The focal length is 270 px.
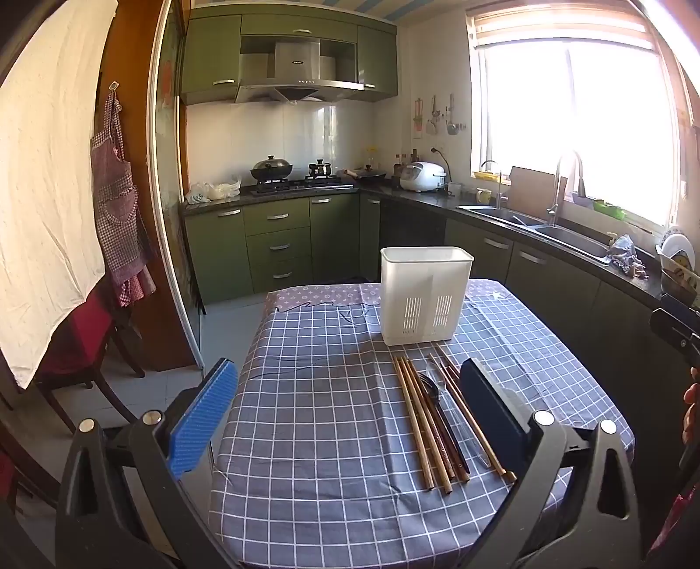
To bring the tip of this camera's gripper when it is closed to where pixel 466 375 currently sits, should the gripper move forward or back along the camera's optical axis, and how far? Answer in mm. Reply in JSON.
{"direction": "back", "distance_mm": 31}

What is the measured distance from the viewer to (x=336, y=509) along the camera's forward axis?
0.208 m

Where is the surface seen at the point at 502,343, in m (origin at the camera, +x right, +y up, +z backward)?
(0.291, -0.107, -0.439)

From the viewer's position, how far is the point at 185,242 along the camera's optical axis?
5.165 feet

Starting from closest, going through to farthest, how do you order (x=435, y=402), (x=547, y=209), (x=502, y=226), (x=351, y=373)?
(x=435, y=402) < (x=351, y=373) < (x=502, y=226) < (x=547, y=209)

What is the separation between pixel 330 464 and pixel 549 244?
0.982 m

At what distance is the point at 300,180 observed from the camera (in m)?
2.155

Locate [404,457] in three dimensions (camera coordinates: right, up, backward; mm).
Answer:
(67, -200, -266)

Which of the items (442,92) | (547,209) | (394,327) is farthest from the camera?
(442,92)

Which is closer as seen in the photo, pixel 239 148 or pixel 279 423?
pixel 279 423

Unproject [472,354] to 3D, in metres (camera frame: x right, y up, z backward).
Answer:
(0.217, -0.118, -0.425)

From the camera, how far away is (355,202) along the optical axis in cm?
197.7

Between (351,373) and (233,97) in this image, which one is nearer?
(351,373)

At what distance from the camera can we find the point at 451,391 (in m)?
0.355

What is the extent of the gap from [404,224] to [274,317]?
1.227 m

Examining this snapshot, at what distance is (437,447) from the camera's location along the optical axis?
10.68 inches

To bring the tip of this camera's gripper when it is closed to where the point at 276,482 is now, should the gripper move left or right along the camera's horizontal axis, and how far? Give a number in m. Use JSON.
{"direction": "left", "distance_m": 0.079}

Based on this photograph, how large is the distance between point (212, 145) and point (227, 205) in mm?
711

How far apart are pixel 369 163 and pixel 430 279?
224.8cm

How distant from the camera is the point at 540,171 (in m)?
1.162

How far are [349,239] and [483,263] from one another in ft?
3.927

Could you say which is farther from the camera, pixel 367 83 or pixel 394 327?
pixel 367 83

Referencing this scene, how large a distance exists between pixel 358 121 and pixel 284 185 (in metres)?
1.042

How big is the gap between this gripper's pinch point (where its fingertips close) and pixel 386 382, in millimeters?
279

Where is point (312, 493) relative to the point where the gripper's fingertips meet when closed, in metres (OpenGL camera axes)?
(-0.038, -0.187, -0.095)

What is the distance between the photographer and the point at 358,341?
47.1cm

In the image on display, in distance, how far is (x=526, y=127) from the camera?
3.878 feet
